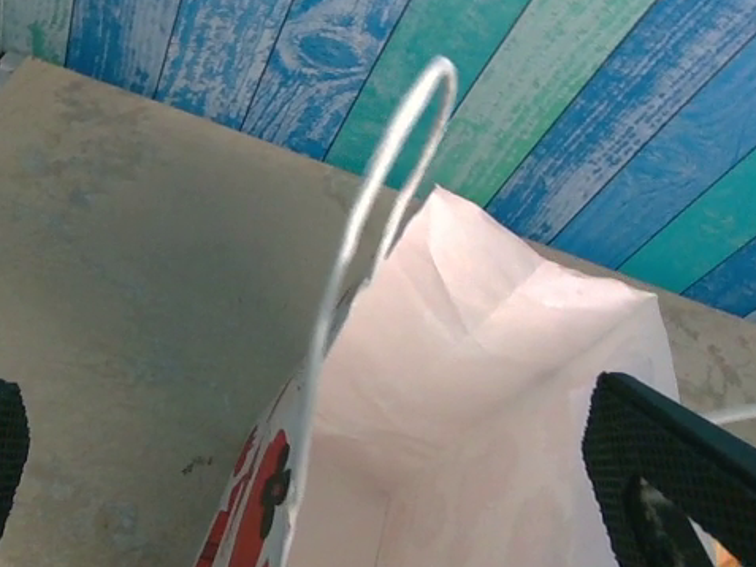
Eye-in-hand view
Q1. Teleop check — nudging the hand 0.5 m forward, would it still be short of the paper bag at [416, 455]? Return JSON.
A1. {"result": false}

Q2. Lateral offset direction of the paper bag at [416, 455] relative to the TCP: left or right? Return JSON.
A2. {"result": "right"}

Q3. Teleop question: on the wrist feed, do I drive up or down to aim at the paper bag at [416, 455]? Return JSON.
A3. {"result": "down"}

